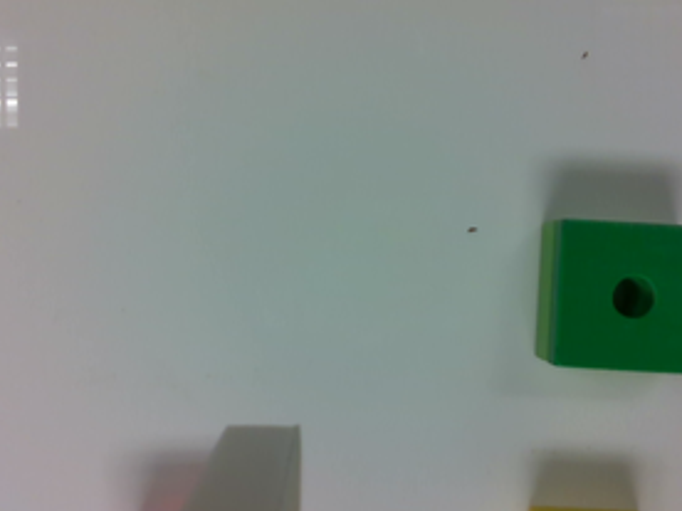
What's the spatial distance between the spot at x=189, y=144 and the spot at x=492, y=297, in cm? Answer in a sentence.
A straight line from the spot at x=189, y=144 to the spot at x=492, y=297 would be 14.9 centimetres long.
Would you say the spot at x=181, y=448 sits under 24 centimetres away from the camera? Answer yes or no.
No
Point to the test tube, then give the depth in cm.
I can't tell, because I don't see any test tube.
